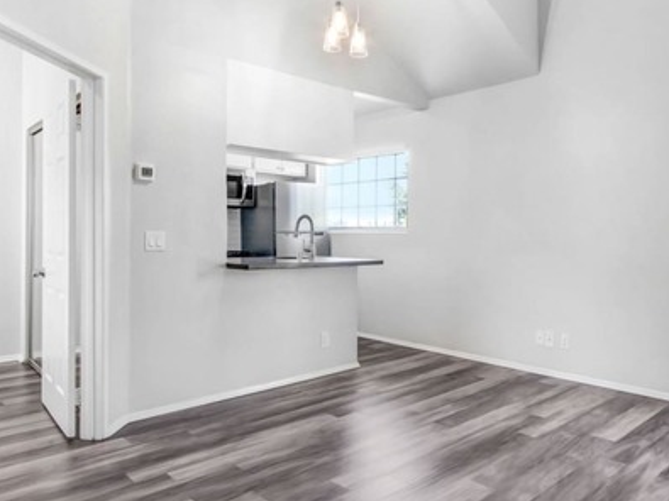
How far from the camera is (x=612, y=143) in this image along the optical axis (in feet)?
12.8

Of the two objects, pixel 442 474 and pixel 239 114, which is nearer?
pixel 442 474

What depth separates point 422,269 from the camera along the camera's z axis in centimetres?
545

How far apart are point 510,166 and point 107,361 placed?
3.38 metres

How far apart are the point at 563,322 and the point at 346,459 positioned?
7.57 ft

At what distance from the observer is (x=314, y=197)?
536cm

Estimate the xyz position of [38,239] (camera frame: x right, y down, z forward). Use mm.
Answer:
(-2549, -103, 5018)

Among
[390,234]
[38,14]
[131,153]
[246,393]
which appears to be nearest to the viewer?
[38,14]

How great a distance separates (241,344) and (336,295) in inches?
37.1

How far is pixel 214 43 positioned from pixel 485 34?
2030 millimetres

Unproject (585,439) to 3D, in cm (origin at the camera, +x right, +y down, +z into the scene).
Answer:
(143, 107, 301)

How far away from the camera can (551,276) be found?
4.33 metres

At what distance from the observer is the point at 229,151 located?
4360 millimetres

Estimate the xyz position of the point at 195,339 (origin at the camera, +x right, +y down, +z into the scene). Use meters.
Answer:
(-0.91, 0.59, 3.79)

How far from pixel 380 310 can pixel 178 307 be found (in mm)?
2787

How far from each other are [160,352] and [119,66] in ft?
5.78

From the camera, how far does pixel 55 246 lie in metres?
3.67

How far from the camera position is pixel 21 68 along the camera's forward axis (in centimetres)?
522

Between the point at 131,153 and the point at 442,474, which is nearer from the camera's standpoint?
the point at 442,474

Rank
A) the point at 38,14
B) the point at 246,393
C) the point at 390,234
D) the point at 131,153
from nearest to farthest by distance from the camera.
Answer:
the point at 38,14 → the point at 131,153 → the point at 246,393 → the point at 390,234

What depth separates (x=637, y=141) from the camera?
12.3 feet

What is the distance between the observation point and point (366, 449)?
9.84ft
